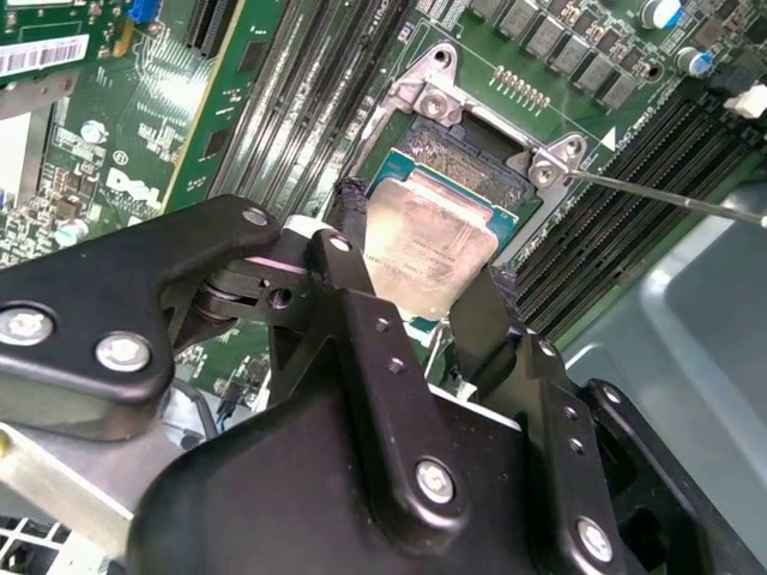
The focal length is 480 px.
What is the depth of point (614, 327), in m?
0.201
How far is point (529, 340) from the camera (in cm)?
12.3
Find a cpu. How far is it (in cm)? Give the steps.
Position in the image: (434, 232)
Opposite edges: (367, 213), (475, 276)
Span in the image = sqrt((475 - 367)^2 + (276 - 213)^2) = 125 px
Physical span ≈ 4.0 cm
Depth = focal length * physical span / span in the image = 480 * 4.0 / 125 = 15.4 cm
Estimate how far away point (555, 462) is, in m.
0.078
